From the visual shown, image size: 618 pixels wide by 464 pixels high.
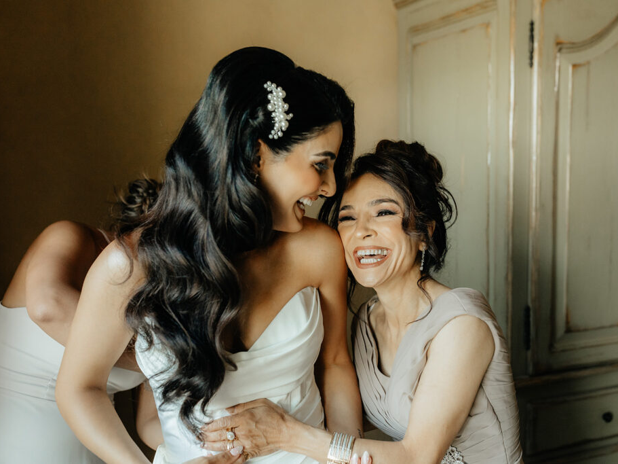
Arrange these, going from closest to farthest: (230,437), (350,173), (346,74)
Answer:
1. (230,437)
2. (350,173)
3. (346,74)

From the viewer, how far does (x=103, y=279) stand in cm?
104

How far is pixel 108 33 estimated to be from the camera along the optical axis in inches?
69.7

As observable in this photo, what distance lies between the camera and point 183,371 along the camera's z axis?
104 centimetres

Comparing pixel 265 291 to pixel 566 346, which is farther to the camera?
pixel 566 346

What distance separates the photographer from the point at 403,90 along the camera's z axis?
7.93ft

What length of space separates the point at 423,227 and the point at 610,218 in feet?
3.78

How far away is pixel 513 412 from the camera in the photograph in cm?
128

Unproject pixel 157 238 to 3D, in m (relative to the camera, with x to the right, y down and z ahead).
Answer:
(-0.30, 0.01, 1.03)

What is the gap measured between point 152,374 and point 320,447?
15.4 inches

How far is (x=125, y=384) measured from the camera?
1.48 metres

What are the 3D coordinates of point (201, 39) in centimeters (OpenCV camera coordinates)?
(-41, -72, 199)

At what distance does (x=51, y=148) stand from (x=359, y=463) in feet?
4.34

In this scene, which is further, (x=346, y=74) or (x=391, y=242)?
(x=346, y=74)

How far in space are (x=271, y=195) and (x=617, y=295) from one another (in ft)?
5.39

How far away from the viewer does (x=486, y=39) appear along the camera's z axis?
1.94 m

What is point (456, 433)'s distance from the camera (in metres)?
1.19

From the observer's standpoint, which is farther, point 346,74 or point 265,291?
point 346,74

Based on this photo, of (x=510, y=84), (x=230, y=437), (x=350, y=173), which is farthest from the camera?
(x=510, y=84)

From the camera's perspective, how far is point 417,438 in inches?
45.2

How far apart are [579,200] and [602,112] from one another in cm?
34

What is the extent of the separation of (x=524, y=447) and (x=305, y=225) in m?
1.39

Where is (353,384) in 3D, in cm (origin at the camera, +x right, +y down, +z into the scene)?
(12, 41, 140)
